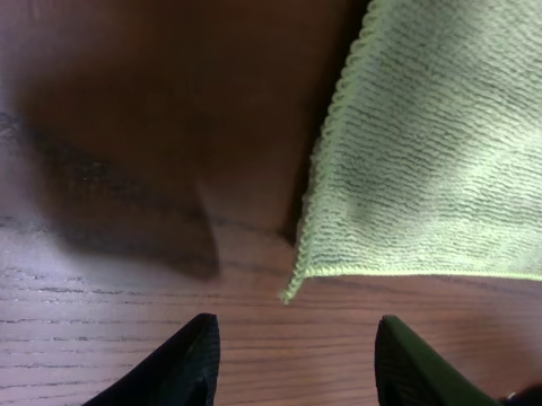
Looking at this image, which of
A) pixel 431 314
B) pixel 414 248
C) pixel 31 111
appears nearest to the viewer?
pixel 31 111

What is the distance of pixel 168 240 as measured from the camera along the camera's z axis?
3.83 inches

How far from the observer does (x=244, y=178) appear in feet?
0.314

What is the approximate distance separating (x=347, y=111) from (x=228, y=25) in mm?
36

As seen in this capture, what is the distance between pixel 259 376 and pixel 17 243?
0.097 metres

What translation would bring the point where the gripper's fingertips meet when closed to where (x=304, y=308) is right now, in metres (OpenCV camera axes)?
(0.007, 0.004, 0.036)

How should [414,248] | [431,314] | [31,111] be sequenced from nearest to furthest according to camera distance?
[31,111]
[414,248]
[431,314]

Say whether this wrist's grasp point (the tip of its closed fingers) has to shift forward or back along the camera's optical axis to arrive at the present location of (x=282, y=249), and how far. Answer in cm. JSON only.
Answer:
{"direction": "forward", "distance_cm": 1.8}

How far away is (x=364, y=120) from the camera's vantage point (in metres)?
0.096

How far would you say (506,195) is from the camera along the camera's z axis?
13.4 centimetres

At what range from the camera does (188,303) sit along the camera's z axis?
4.34 inches

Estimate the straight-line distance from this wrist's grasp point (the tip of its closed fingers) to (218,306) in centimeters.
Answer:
3.0

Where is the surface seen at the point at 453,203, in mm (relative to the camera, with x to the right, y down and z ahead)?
(64, 0, 124)

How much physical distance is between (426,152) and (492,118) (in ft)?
0.078

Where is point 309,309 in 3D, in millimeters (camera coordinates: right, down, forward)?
(14, 39, 132)

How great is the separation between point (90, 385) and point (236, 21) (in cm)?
11.0

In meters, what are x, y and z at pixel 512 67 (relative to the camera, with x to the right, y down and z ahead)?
(0.073, -0.041, 0.105)

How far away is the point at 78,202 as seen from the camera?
0.084 meters

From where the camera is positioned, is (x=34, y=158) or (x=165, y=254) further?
(x=165, y=254)

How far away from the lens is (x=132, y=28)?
71 millimetres

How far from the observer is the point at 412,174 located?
0.109 m

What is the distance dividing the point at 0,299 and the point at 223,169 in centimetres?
6.0

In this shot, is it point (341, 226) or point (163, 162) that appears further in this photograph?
point (341, 226)

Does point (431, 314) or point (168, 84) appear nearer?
point (168, 84)

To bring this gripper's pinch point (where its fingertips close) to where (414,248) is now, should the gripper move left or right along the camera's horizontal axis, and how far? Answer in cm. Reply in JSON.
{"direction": "right", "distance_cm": 4.7}

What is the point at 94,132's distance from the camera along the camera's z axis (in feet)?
0.256

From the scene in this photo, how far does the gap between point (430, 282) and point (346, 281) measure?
0.047 metres
